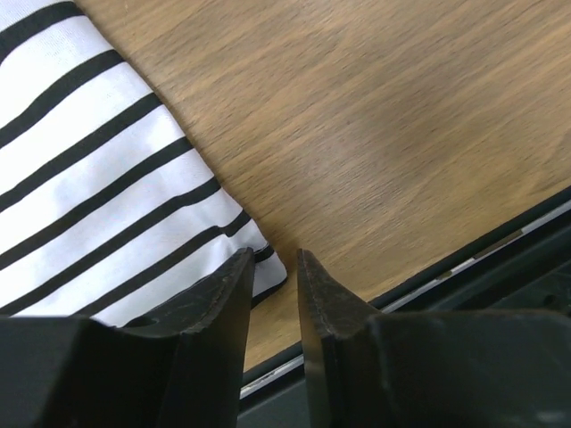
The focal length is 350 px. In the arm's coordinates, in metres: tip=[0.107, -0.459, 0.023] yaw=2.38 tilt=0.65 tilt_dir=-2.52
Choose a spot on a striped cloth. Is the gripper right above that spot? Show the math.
Striped cloth: at (118, 218)
Where the gripper would land: (272, 252)
Gap right in the image ≈ -0.064 m
Gap up in the image ≈ 0.018 m
Image right, in the arm's axes = (cos(yaw), sin(yaw)) = (cos(2.38), sin(2.38)) = (-0.724, 0.690)
Image up, in the arm's axes = (-sin(yaw), cos(yaw)) = (-0.690, -0.724)
Move = gap right · image right + gap up · image up = -0.064 · (-0.724, 0.690) + 0.018 · (-0.690, -0.724) = (0.034, -0.057) m
New position = tip + move = (0.107, -0.459) + (0.034, -0.057) = (0.141, -0.516) m
Distance to move = √(0.034² + (-0.057)²) = 0.066 m
Lined up (within 0.02 m)? 0.066 ≥ 0.02, so no
